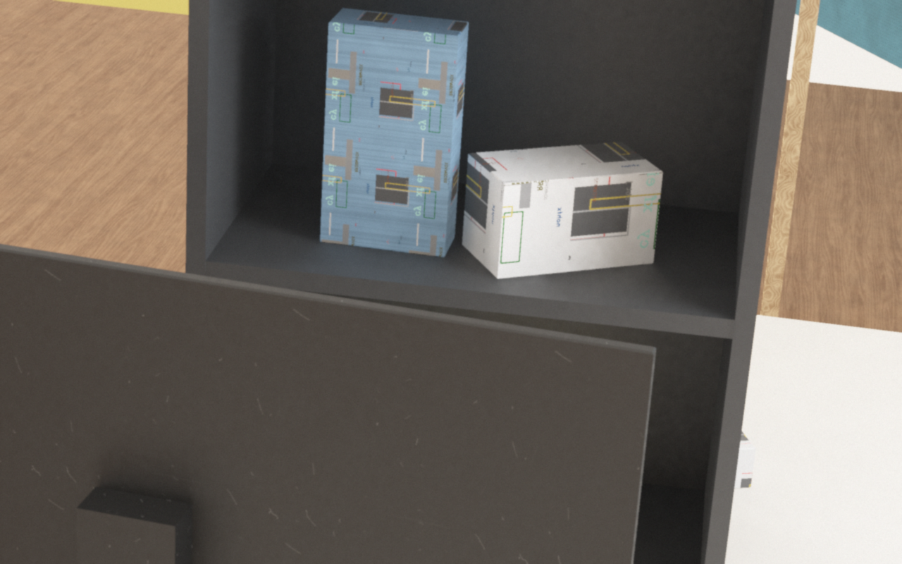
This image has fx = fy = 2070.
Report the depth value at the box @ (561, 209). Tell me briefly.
It's roughly 145 centimeters from the lens.
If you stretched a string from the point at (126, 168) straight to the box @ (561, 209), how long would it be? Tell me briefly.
Close to 375 centimeters.
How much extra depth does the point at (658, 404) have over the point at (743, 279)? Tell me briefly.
Around 28 centimeters deeper.
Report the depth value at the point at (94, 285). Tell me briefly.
Somewhere near 106 centimeters.
